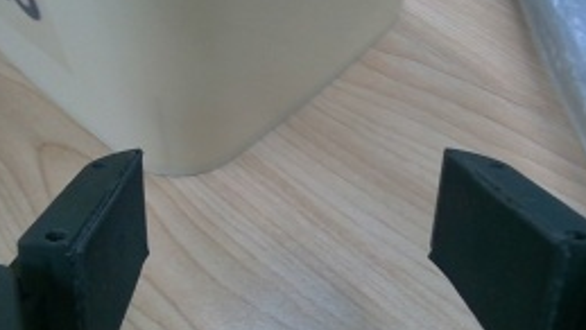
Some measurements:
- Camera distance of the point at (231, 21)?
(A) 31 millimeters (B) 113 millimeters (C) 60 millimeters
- (B)
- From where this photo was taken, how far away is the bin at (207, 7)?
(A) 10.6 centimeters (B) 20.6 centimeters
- (A)
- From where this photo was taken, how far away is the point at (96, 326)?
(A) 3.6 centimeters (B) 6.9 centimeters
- (B)
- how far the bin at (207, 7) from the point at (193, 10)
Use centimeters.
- 0.3 centimeters.
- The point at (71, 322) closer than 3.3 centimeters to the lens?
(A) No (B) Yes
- (A)
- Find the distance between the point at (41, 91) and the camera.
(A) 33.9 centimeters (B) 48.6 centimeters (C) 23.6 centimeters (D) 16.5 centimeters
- (D)
